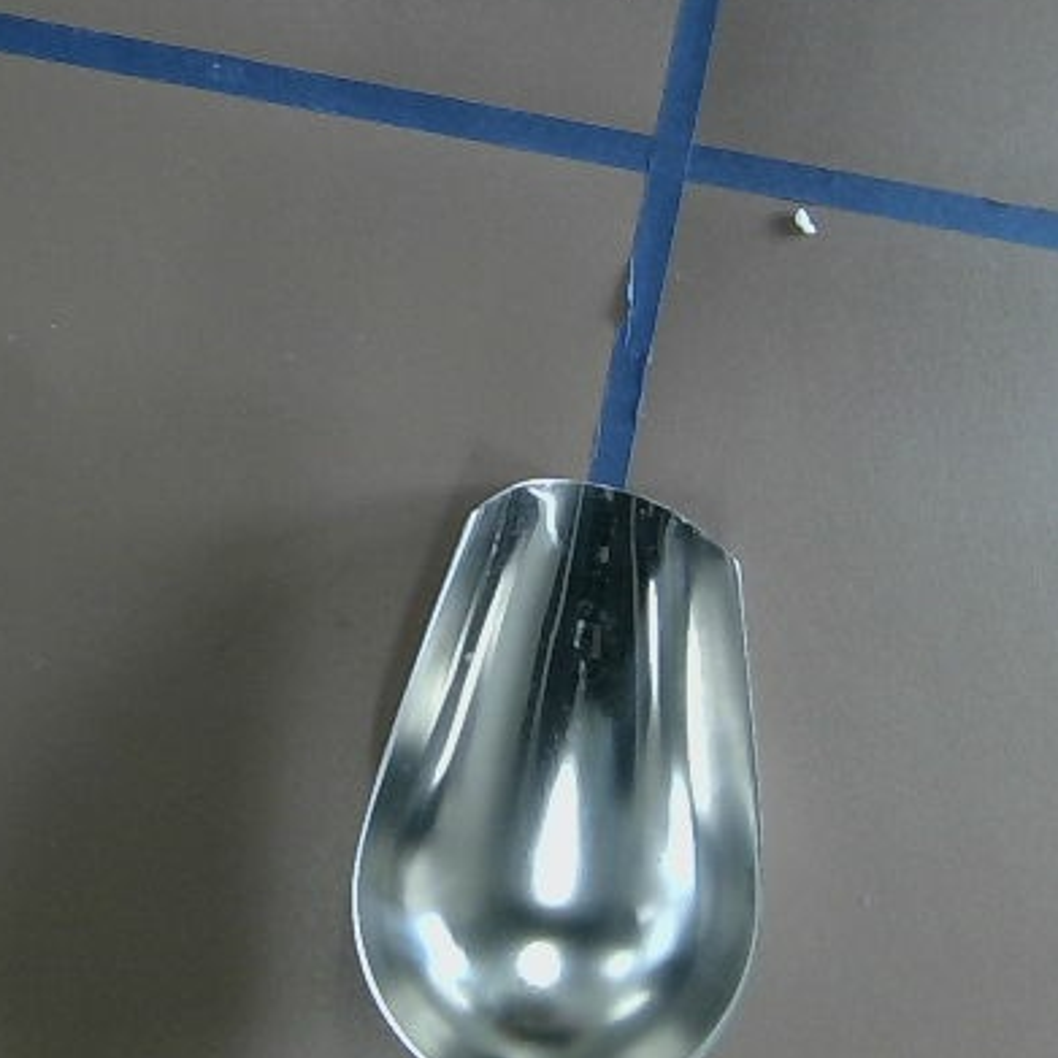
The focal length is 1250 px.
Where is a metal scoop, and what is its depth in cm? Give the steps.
Location: (556, 861)
Edge pixels: (374, 792), (756, 792)
Apparent size = 756 - 374 = 382 px
Real size ≈ 9.6 cm
Depth = focal length × real size / apparent size = 1250 × 9.6 / 382 = 31.4 cm
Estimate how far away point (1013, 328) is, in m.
0.334
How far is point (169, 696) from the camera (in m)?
0.334
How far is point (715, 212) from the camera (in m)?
0.333
